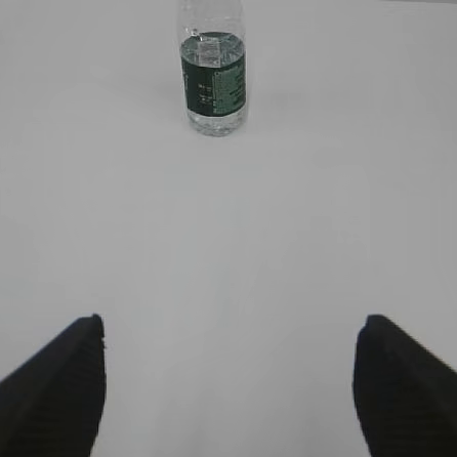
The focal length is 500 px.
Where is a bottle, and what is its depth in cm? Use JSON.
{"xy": [212, 76], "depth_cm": 45.4}
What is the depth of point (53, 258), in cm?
41.0
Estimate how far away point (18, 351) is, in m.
0.36
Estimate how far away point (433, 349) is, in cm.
35.8
